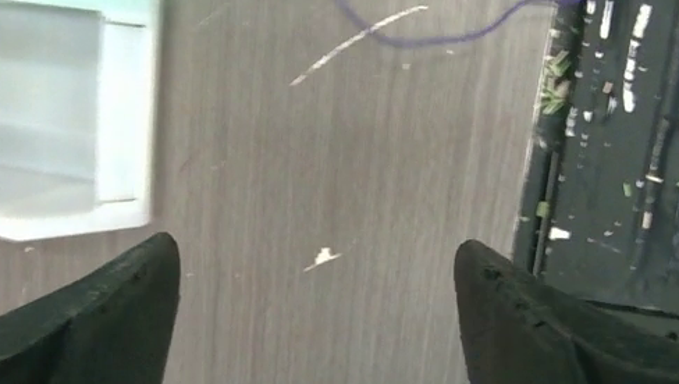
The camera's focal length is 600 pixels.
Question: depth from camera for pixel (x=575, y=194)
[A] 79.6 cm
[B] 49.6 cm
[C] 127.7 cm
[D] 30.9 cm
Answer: D

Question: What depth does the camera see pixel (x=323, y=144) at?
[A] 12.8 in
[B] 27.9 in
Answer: A

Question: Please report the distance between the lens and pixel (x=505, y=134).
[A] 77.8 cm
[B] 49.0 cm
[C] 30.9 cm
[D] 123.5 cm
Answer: C

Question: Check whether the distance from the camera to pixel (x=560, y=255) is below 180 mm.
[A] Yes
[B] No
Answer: B

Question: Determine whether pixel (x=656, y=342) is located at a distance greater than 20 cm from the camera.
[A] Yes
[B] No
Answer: B

